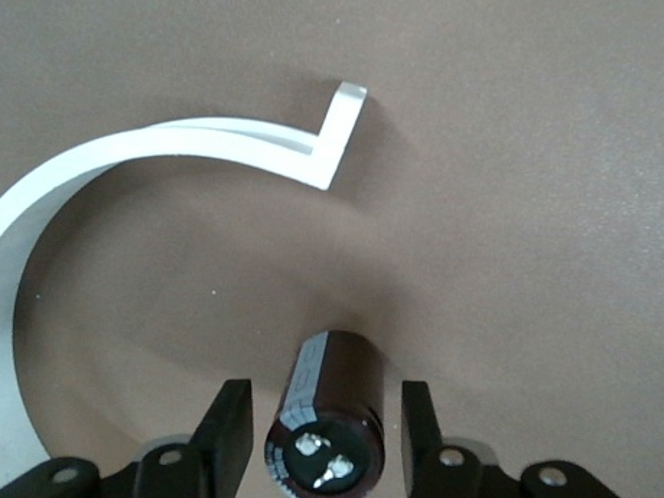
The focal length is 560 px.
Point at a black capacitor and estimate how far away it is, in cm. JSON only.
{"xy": [328, 415], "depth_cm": 13.2}
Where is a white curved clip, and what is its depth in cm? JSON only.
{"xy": [3, 285], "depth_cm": 16.8}
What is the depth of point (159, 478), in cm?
10.8
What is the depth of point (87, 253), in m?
0.17
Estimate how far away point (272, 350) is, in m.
0.18
